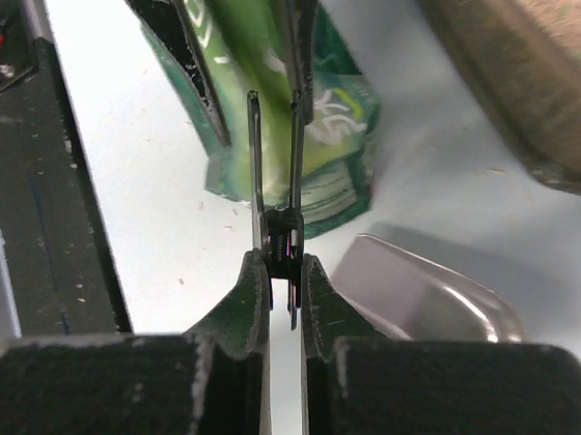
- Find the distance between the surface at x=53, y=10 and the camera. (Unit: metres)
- Approximately 0.477 metres.
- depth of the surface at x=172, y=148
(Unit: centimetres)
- 40.2 centimetres, roughly.
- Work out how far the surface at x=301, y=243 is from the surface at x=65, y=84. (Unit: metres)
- Roughly 0.447 metres.
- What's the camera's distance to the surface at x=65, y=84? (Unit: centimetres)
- The depth is 46.1 centimetres.
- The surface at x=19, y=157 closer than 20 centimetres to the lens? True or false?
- false
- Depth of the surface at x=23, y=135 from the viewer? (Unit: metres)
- 0.462 metres or so.
